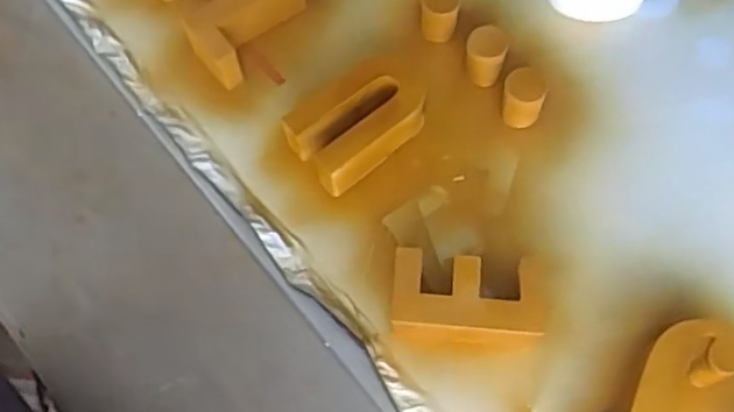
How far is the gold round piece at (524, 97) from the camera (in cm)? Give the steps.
Endpoints: (524, 66), (524, 129)
Physical size ≈ 5.3 cm
Size in pixels = 129 - 66 = 63 px
Focal length ≈ 700 px
Depth = focal length × physical size / size in pixels = 700 × 5.3 / 63 = 58.9 cm
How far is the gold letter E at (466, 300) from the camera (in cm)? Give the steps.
Endpoints: (392, 295), (547, 311)
Physical size ≈ 11.6 cm
Size in pixels = √((547 - 392)² + (311 - 295)²) = 156 px
Depth = focal length × physical size / size in pixels = 700 × 11.6 / 156 = 52.1 cm
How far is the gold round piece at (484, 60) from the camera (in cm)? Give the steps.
Endpoints: (486, 24), (486, 87)
Physical size ≈ 5.4 cm
Size in pixels = 87 - 24 = 63 px
Depth = focal length × physical size / size in pixels = 700 × 5.4 / 63 = 60.0 cm
